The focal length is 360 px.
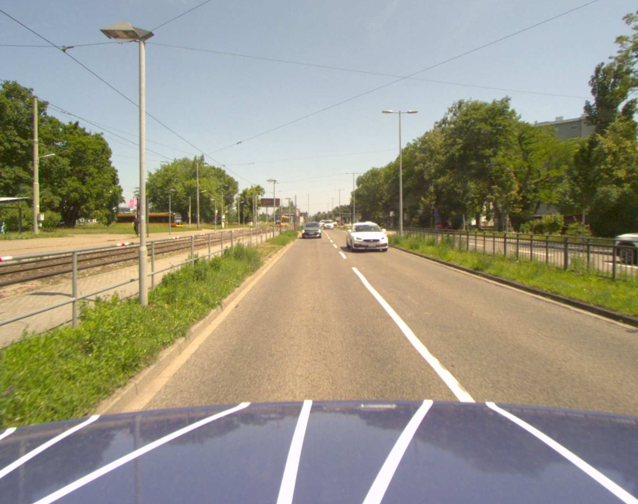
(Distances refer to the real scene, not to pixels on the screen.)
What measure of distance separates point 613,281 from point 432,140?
55.5 meters

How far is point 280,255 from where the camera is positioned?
55.5 feet

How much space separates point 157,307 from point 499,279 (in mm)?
7666

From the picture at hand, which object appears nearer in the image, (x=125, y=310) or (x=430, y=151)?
(x=125, y=310)

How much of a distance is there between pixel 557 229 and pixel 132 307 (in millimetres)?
35604

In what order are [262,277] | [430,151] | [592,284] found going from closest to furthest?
[592,284] → [262,277] → [430,151]

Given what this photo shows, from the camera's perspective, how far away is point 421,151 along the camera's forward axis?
67117mm

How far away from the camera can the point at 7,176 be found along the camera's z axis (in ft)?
106

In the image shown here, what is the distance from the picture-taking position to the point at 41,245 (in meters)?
19.2

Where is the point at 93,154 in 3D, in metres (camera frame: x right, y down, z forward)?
(-31.26, -13.49, 47.32)

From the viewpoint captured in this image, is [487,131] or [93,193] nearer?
[487,131]

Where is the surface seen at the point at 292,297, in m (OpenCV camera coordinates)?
(-0.60, 0.97, 7.81)

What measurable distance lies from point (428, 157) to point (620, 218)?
40.1 metres

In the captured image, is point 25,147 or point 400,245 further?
point 25,147

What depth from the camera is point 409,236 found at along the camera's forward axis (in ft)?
76.4

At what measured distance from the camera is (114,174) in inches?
2135

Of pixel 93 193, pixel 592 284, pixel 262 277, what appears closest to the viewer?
pixel 592 284

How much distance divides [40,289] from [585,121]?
303 feet

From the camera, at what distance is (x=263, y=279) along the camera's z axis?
10287 millimetres

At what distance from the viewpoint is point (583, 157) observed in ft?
74.2

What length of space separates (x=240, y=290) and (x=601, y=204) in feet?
93.4

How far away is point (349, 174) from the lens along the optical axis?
51.9m

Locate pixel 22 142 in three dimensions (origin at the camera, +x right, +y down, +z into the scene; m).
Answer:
(-29.62, -10.83, 33.67)
